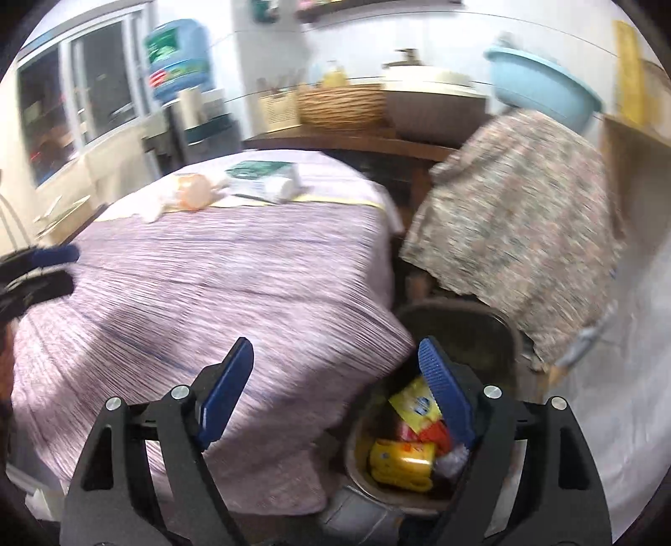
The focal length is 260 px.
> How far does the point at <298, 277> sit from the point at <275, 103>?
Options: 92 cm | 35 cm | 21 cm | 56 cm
92 cm
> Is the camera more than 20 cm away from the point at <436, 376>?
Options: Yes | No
No
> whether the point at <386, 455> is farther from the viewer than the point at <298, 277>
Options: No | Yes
Yes
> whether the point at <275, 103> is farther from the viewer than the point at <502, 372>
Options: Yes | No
Yes
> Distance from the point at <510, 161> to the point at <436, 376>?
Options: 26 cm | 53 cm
53 cm
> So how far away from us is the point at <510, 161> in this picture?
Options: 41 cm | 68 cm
41 cm
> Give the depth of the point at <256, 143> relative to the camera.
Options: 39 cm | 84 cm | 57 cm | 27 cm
84 cm
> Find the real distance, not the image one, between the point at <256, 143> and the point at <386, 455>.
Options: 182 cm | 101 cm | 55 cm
101 cm
